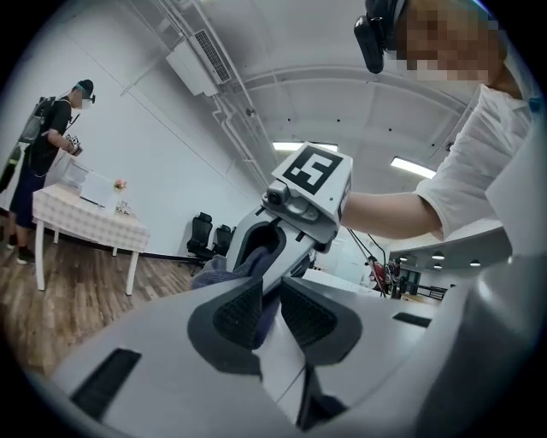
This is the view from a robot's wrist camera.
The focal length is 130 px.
Q1. Looking at this photo, is the spot at (266, 157) or the spot at (313, 158) farther from where the picture was taken?
A1. The spot at (266, 157)

Q2. Looking at this photo, is the spot at (314, 105) or the spot at (297, 214) farther from where the picture was taken?
A2. The spot at (314, 105)

Q3. Looking at this photo, is the spot at (264, 100) or the spot at (175, 112) farther from where the picture was taken?
A3. The spot at (264, 100)

Q4. Camera distance of the spot at (346, 150)?
A4. Around 2.8 m

Q5. In the actual world, the spot at (346, 150) is how far from the spot at (297, 214)?
A5. Around 3.6 m

